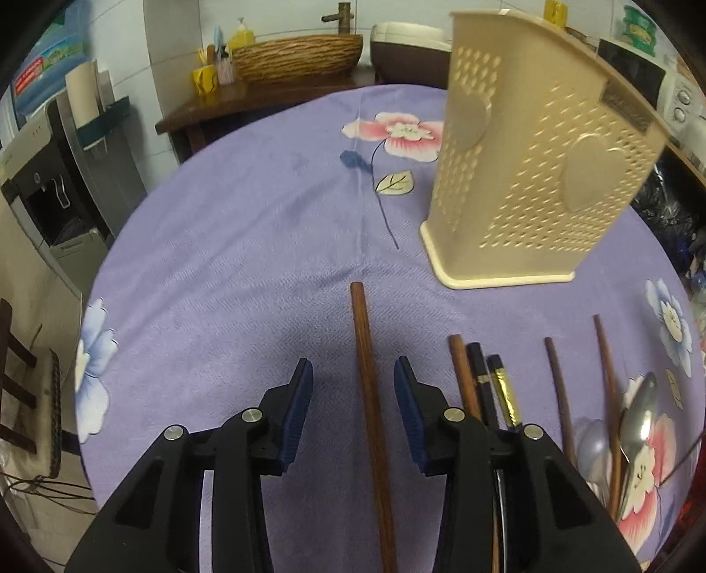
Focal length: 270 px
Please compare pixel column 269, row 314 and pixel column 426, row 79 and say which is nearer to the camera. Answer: pixel column 269, row 314
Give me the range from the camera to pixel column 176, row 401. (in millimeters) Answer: ~116 mm
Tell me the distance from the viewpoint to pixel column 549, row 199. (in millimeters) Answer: ~104 mm
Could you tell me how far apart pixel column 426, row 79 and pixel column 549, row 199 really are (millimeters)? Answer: ~619 mm
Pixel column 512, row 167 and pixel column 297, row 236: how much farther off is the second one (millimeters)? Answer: ~93 mm
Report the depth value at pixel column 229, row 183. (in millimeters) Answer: ~226 mm
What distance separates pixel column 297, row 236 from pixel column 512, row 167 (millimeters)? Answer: ~142 mm
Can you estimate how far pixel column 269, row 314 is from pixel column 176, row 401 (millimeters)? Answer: ~75 mm
